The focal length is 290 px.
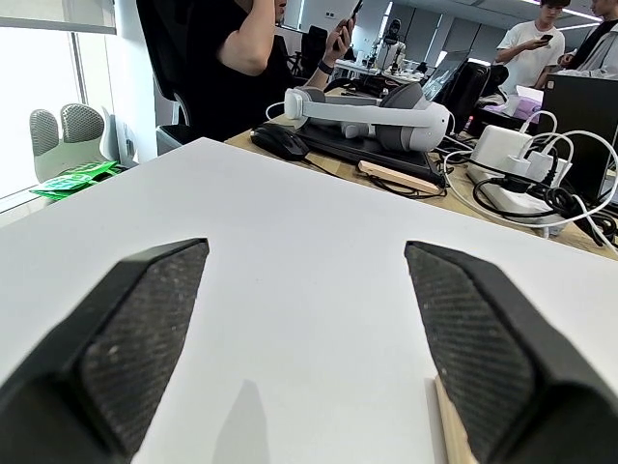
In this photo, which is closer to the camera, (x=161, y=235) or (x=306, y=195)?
(x=161, y=235)

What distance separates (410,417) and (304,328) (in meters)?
0.08

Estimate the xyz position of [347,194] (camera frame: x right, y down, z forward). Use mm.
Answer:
(53, -61, 389)

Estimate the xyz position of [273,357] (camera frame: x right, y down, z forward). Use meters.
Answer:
(-0.020, 0.069, 0.172)

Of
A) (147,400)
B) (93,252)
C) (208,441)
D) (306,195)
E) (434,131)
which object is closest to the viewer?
(147,400)

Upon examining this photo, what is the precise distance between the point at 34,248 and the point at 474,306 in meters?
0.27

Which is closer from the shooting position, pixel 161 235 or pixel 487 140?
pixel 161 235

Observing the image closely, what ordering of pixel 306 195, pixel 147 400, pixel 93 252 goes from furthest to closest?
pixel 306 195, pixel 93 252, pixel 147 400

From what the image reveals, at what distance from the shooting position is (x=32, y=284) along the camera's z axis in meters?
0.18

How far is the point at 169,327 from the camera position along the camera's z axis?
7.4 cm

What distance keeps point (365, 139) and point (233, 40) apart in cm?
50.2

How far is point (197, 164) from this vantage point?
37.2 cm

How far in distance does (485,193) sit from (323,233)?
36.4 cm

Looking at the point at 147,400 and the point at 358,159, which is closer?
the point at 147,400

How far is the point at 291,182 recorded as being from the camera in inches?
15.21

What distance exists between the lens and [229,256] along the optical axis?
0.24 meters

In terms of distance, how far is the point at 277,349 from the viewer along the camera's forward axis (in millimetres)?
177

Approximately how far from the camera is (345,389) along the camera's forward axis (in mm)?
165

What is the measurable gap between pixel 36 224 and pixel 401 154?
509 millimetres

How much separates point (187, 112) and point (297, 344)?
891 mm

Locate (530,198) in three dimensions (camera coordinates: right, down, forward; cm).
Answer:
(35.2, -6.5, 46.2)

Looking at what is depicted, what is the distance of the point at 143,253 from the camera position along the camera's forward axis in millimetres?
75

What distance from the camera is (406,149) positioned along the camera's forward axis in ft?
1.71
